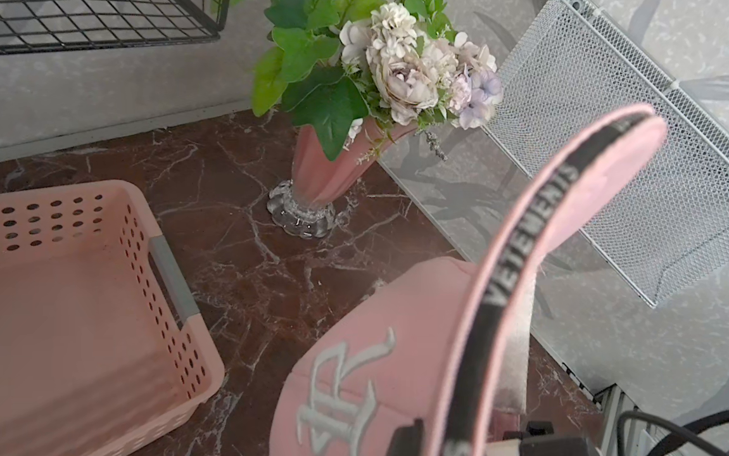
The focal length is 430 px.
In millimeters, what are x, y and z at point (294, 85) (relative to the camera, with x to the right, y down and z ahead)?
(-55, -111, 363)

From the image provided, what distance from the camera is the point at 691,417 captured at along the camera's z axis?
619 mm

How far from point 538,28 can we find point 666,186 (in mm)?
268

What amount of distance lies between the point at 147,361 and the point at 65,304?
0.086 m

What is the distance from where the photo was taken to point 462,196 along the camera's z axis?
75.3 centimetres

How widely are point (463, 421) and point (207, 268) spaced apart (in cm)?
49.0

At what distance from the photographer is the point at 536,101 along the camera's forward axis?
596 mm

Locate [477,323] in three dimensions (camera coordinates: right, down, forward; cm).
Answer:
(1.7, 1.3, 6.3)

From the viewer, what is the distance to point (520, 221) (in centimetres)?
6.6

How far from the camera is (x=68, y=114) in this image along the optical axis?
54.6cm

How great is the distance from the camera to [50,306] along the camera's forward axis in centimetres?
43.0

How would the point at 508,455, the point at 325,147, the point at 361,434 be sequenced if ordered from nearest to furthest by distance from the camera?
the point at 361,434 → the point at 508,455 → the point at 325,147

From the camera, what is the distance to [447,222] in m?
0.792

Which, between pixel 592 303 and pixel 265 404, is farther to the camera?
pixel 592 303

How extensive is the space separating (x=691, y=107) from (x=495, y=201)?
1.057 ft

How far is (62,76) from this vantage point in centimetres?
51.1

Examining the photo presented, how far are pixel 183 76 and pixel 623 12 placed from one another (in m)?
0.592

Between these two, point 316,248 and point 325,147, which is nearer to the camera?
point 325,147

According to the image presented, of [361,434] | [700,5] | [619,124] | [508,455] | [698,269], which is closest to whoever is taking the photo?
[619,124]

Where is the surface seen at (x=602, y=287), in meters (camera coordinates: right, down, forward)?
(0.387, 0.092, 0.642)

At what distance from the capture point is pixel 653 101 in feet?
1.593

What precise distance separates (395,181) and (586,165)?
0.686m

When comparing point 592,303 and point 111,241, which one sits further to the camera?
point 592,303
